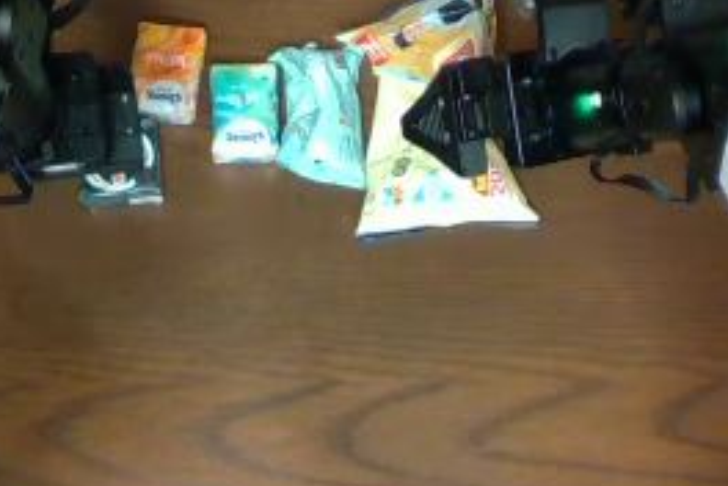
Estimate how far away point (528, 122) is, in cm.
70.8
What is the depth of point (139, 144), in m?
0.72
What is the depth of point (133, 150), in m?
0.72
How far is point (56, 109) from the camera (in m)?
0.69
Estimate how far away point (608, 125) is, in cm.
68.6
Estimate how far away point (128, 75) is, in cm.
73.7
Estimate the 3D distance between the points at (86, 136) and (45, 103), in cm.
4.8
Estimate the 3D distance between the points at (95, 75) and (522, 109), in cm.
24.1
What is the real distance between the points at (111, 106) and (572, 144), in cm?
26.5
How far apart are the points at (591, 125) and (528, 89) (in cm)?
4.1
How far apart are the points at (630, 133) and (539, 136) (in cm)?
5.4
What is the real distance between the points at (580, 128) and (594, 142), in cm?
1.2
